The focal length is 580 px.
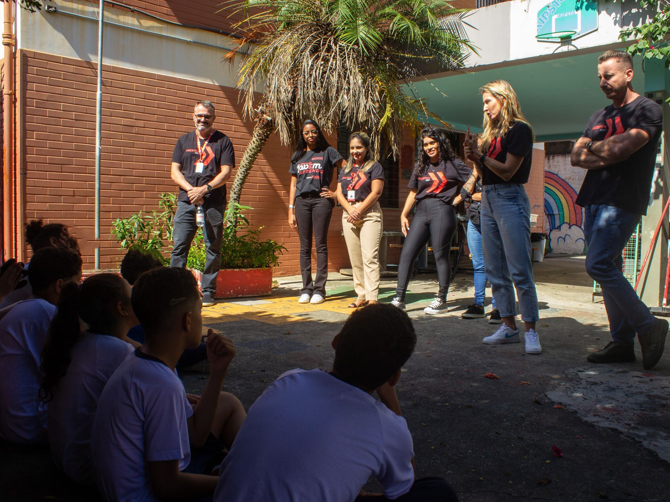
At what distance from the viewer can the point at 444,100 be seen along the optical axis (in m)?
10.3

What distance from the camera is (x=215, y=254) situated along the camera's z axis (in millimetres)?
6246

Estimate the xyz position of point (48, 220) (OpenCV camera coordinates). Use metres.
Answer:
(-3.42, -0.36, 7.06)

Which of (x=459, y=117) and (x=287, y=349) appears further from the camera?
(x=459, y=117)

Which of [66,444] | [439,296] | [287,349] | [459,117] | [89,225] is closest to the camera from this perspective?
[66,444]

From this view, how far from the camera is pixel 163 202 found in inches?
302

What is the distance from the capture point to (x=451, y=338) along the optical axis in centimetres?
468

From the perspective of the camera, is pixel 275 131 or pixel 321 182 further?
pixel 275 131

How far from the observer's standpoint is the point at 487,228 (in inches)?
174

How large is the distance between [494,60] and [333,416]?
22.8ft

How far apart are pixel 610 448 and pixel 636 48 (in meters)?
4.83

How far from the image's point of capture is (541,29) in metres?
6.91

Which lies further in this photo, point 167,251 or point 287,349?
point 167,251

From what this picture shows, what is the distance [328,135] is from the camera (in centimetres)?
974

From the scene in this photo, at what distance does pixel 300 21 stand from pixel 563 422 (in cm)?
650

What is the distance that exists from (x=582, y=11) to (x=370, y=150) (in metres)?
3.02

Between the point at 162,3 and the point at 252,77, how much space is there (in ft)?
5.17

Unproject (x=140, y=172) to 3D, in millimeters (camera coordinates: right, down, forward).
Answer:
(-2572, -1036, 7789)

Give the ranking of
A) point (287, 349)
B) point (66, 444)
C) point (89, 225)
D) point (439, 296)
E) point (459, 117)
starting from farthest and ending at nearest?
point (459, 117) → point (89, 225) → point (439, 296) → point (287, 349) → point (66, 444)

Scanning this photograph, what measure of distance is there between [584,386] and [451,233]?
103 inches

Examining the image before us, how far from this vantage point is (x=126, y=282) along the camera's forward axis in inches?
87.0

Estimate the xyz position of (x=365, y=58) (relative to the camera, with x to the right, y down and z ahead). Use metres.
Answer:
(0.40, -2.55, 7.74)

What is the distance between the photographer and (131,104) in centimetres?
765
